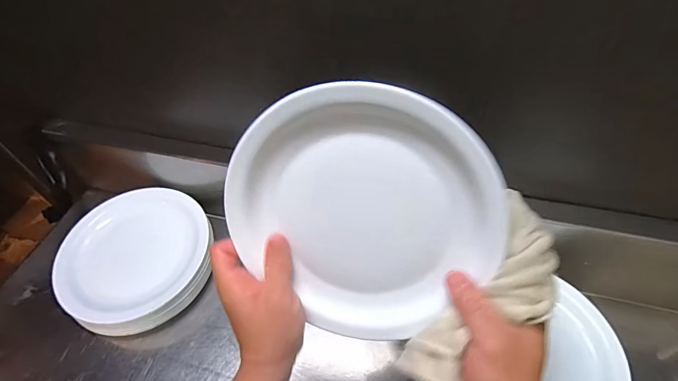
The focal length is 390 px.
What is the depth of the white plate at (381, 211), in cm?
32.5
